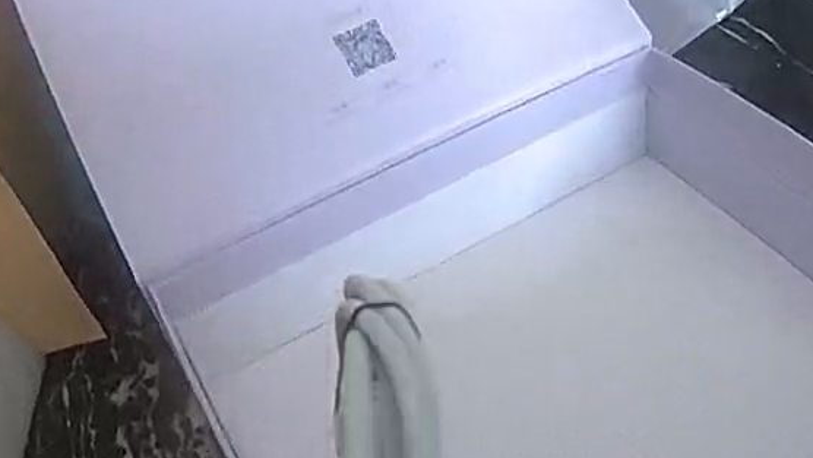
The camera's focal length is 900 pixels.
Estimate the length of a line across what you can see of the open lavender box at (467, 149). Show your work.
Actual size ≈ 23.0 cm
Edge pixels: (200, 393), (625, 7)
Apparent size = √((625 - 200)² + (393 - 7)²) = 574 px
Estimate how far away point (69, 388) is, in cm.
35.4
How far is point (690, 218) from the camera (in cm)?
35.3
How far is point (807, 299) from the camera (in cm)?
31.2
